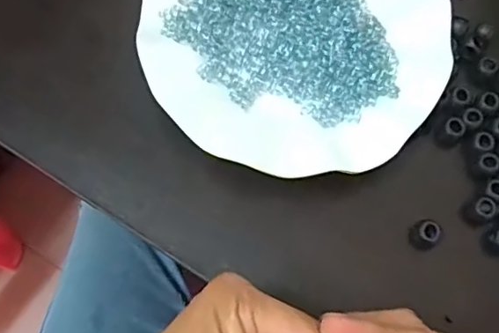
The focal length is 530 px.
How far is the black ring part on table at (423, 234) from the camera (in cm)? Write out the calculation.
Endpoints: (408, 234), (442, 234)
Physical size ≈ 2.0 cm
Size in pixels = 442 - 408 = 34 px
Depth = focal length * physical size / size in pixels = 530 * 2.0 / 34 = 31.2 cm
